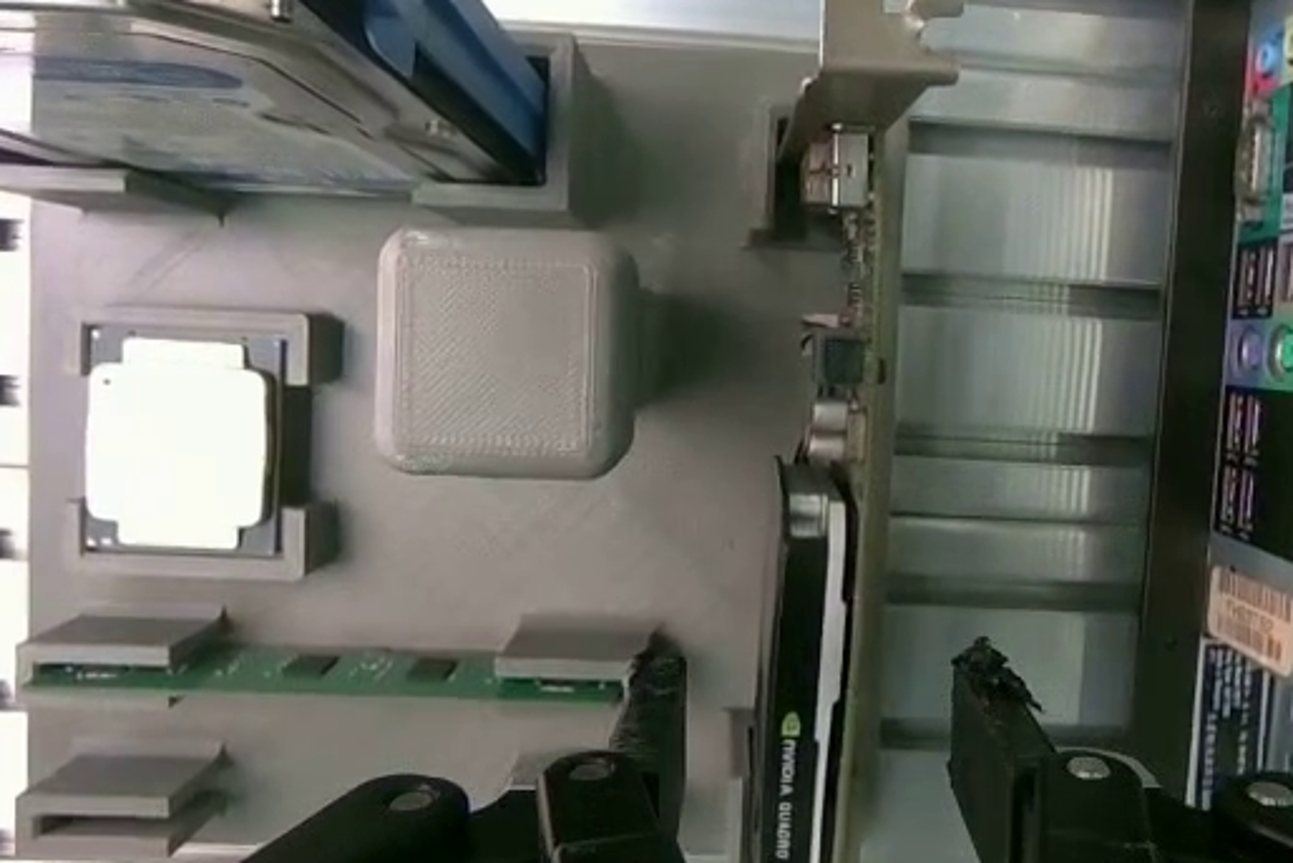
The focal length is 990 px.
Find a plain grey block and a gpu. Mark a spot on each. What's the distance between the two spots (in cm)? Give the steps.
Plain grey block: pixel (511, 350), depth ≈ 11.2 cm
Gpu: pixel (803, 602), depth ≈ 18.0 cm
Difference across the image ≈ 5.5 cm
Depth difference = 18.0 - 11.2 = 6.8 cm
Distance = √(difference across the image² + depth difference²) = √(5.5² + 6.8²) = 8.7 cm
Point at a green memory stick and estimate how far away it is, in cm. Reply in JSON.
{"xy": [328, 662], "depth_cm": 24.0}
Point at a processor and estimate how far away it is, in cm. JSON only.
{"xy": [184, 439], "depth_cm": 23.3}
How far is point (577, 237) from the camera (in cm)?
11.3
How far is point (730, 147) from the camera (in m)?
0.252
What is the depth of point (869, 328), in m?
0.178
